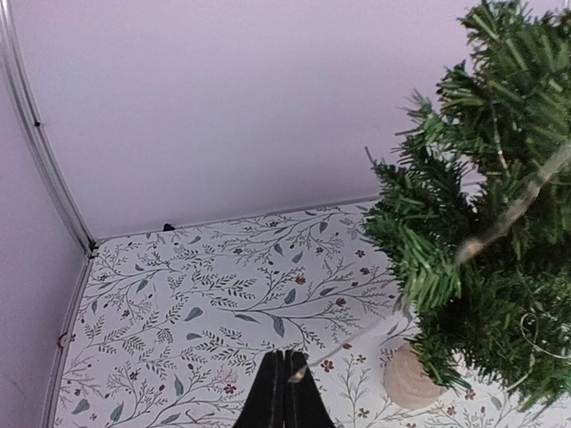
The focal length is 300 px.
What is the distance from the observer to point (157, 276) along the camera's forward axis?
19.25 inches

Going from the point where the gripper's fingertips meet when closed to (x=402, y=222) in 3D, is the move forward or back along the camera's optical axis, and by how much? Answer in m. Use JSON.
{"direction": "forward", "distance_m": 0.056}

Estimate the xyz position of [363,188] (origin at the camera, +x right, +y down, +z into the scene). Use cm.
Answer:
(17.4, -4.6, 64.2)

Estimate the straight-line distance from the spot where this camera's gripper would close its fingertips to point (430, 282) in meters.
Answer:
0.080

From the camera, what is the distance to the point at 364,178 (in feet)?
2.058

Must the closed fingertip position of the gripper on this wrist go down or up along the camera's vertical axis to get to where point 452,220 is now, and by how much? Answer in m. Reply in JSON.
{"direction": "up", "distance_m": 0.046}

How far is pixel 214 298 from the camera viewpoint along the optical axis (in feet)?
1.480

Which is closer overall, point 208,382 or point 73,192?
point 208,382

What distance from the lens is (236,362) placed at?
14.38 inches

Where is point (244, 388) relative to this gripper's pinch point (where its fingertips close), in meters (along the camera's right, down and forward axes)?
(-0.049, 0.172, 0.242)

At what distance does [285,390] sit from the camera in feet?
0.233

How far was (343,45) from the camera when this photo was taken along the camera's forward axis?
0.456 meters

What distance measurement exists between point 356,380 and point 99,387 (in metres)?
0.351

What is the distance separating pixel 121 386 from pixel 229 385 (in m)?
0.155

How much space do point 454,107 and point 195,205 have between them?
533mm

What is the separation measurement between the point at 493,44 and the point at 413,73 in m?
0.430

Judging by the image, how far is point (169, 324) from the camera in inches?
16.26

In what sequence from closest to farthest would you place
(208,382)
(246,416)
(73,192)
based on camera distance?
(246,416)
(208,382)
(73,192)

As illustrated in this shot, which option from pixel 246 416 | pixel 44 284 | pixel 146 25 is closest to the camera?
pixel 246 416

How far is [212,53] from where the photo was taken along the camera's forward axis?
1.412 ft

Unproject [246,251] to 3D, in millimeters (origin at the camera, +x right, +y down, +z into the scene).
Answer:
(-64, 72, 532)

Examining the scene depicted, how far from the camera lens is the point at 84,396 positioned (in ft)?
1.010

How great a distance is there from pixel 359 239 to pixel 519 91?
0.441m

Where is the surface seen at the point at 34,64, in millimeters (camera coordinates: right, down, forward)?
(-425, -248, 358)

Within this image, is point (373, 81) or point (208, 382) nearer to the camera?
point (208, 382)

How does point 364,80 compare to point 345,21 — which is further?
point 364,80

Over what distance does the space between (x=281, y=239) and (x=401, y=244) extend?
415 millimetres
